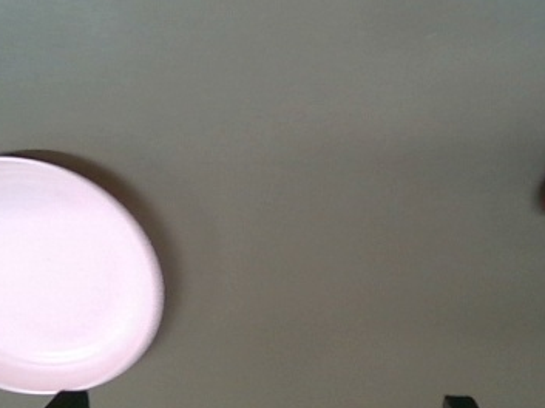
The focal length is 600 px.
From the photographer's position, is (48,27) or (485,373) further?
(485,373)

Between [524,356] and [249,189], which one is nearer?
[249,189]

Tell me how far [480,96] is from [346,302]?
18.8cm

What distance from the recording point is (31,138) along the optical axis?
436mm

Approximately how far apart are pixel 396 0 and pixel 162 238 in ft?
0.790

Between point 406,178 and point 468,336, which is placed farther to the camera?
point 468,336

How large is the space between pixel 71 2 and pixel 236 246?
0.206 m

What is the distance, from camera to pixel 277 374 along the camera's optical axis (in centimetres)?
50.3

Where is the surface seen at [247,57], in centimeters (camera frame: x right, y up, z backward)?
(-1.7, 10.0, -41.0)

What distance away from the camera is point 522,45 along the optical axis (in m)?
0.399

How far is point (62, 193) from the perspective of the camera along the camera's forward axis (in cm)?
44.5

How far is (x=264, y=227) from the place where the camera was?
0.455m

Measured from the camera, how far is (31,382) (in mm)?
490

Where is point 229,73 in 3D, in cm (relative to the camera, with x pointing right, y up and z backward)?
(-2.9, 9.0, -41.4)

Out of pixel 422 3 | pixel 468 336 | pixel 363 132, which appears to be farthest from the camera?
pixel 468 336

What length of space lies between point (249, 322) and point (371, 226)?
0.127 m

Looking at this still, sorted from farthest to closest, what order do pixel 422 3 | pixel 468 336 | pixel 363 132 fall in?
pixel 468 336 → pixel 363 132 → pixel 422 3

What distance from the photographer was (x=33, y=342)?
492 mm

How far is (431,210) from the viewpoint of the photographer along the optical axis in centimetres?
44.5

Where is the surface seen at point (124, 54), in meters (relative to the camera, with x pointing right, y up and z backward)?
(-0.101, 0.102, -0.413)

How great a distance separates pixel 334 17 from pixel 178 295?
9.54 inches

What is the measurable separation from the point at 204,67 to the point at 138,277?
16.6 cm

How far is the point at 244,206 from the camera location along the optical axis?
0.449 m
